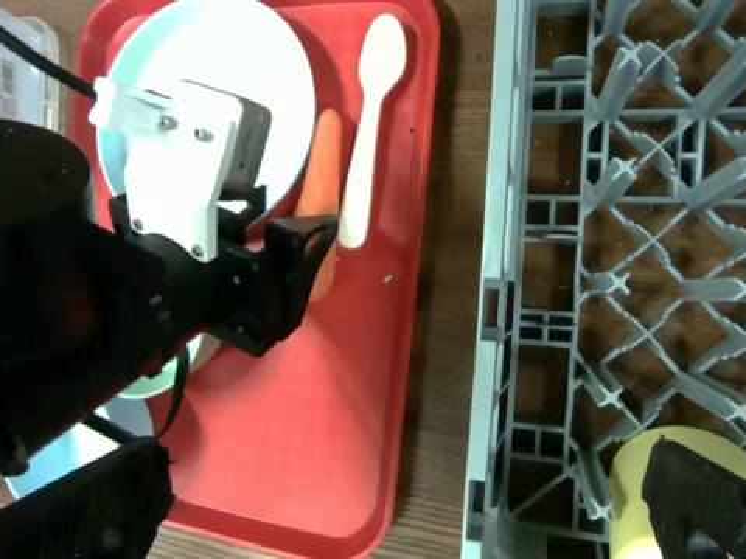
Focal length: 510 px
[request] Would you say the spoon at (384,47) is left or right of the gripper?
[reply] left
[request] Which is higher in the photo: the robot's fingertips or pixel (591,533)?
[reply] the robot's fingertips
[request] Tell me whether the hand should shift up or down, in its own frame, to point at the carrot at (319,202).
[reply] down
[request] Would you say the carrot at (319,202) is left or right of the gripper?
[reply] left
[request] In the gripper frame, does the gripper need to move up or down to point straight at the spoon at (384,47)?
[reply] up
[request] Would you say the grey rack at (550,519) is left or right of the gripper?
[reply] right
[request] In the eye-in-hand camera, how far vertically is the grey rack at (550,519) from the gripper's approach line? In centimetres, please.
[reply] down 19.1
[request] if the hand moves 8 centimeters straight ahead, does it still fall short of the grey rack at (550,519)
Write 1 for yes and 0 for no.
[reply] 1
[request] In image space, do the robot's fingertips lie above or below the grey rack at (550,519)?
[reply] above
